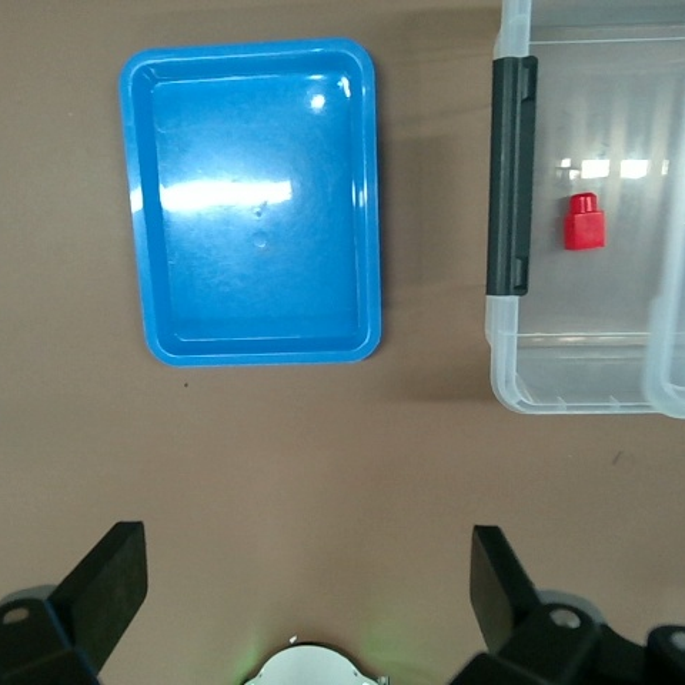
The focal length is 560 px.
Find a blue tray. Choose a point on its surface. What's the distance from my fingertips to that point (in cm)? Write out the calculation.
Where the fingertips would meet: pixel (308, 557), depth: about 16.4 cm
Blue tray: pixel (250, 139), depth: about 59.7 cm
Forward = object depth - fingertip depth = 59.7 - 16.4 = 43.3 cm
Right of the fingertips: about -8.9 cm
Down from the fingertips: about -28.9 cm
Total distance = sqrt(forward^2 + right^2 + down^2) = sqrt(43.3^2 + (-8.9)^2 + (-28.9)^2) = 52.8 cm
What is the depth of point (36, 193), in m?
0.619
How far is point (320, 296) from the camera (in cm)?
62.9
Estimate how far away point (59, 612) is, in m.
0.114
